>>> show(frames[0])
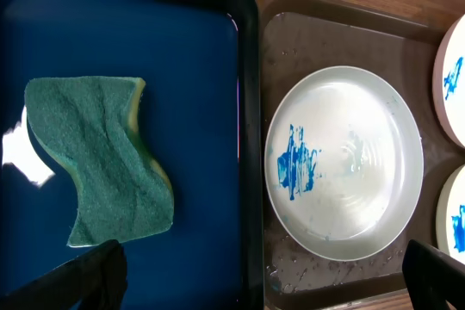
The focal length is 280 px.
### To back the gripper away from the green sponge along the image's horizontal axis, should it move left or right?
right

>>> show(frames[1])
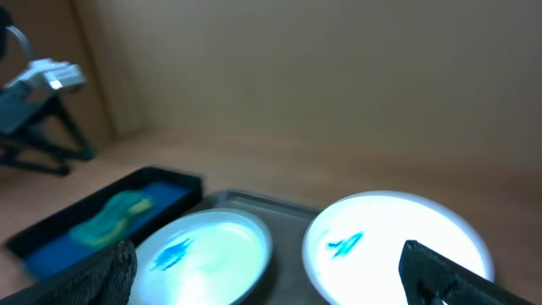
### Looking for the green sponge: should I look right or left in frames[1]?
left

